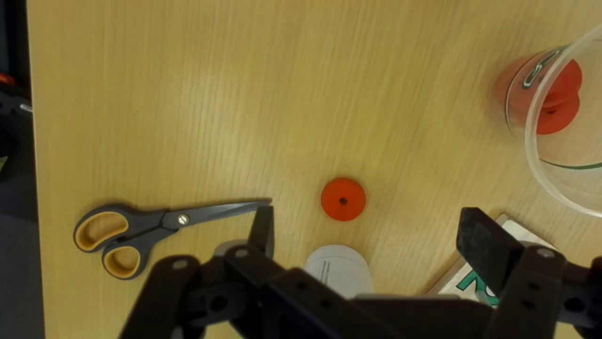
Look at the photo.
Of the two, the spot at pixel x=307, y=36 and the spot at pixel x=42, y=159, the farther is the spot at pixel x=42, y=159.
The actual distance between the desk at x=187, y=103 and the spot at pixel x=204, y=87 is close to 2.0 cm.
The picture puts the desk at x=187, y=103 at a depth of 28.7 cm.
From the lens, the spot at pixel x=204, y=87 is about 28.1 cm away.
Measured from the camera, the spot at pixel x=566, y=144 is 26.1 cm away.
